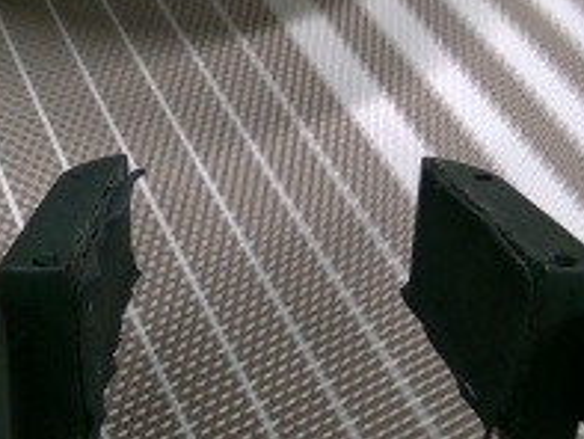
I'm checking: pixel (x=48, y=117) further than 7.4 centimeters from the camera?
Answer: Yes
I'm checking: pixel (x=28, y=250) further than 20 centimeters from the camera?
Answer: No
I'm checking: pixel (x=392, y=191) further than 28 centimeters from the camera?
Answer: No
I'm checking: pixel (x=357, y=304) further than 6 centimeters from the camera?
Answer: Yes
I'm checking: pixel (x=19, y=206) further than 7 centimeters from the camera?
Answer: Yes
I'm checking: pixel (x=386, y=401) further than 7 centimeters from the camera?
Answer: Yes
